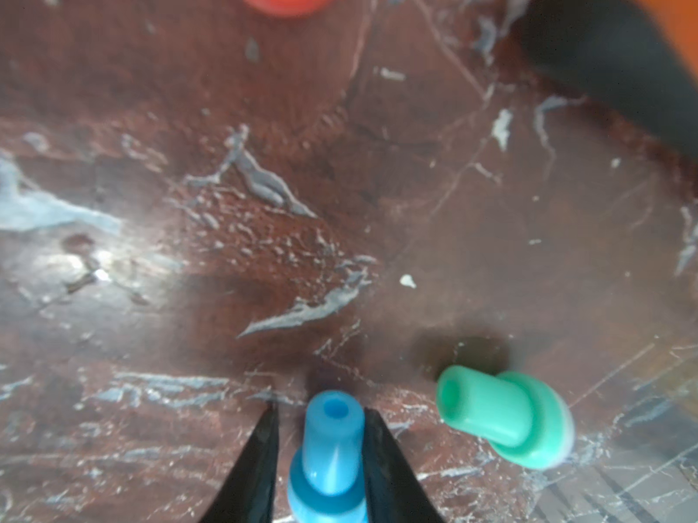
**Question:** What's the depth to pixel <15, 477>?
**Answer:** 0.081m

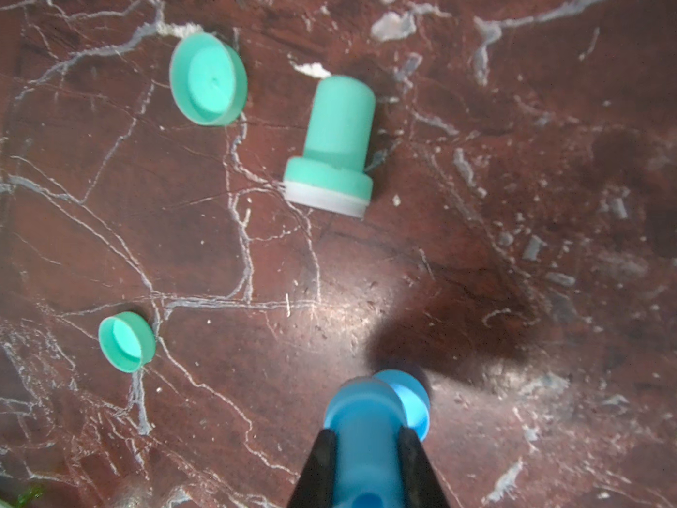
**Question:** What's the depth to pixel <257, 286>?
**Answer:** 0.136m

